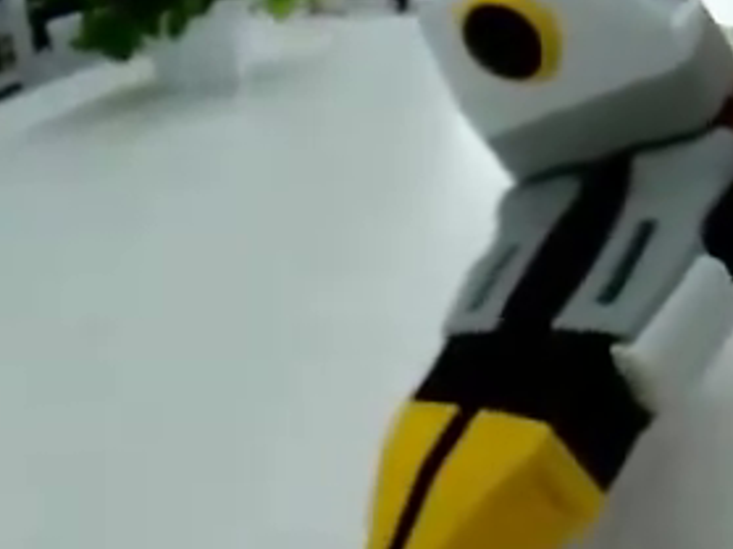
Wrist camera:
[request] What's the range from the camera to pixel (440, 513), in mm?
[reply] 98 millimeters.
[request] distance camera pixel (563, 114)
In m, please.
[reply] 0.136 meters.
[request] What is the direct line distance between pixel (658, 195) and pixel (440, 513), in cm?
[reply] 8.5 centimeters.
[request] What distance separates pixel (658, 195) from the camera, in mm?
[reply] 115 millimeters.
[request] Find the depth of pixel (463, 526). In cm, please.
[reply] 9.2 centimeters.
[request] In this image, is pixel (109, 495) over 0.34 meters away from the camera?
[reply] Nope.
